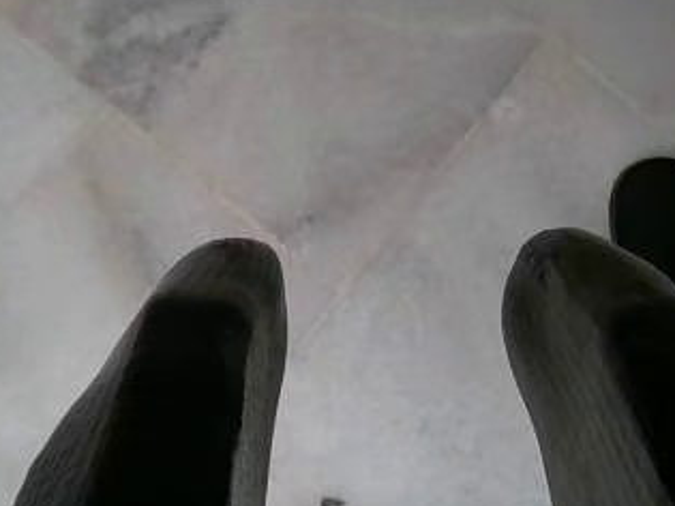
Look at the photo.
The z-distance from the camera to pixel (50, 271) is thirty inches.
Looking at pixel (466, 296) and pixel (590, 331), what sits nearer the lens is pixel (590, 331).
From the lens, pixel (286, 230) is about twenty-seven inches away.
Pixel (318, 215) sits twenty-seven inches from the camera.
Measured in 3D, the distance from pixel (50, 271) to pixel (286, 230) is nine inches.
